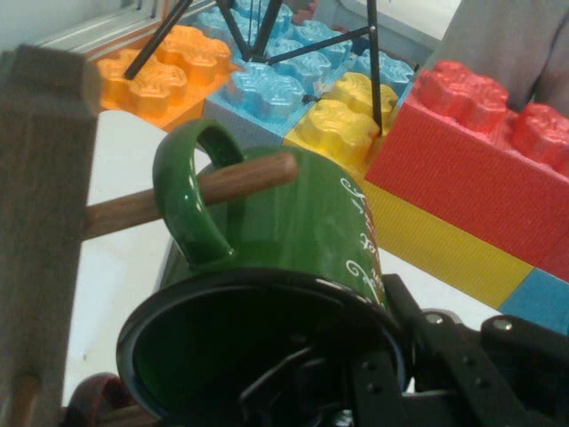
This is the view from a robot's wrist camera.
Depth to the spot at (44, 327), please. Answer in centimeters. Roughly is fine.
18 centimeters

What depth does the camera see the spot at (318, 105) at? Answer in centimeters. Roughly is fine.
95 centimeters

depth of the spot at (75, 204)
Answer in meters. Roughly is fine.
0.15 meters

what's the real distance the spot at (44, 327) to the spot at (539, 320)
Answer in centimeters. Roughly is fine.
89 centimeters

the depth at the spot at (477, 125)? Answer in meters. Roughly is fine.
0.79 meters

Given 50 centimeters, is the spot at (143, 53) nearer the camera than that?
No

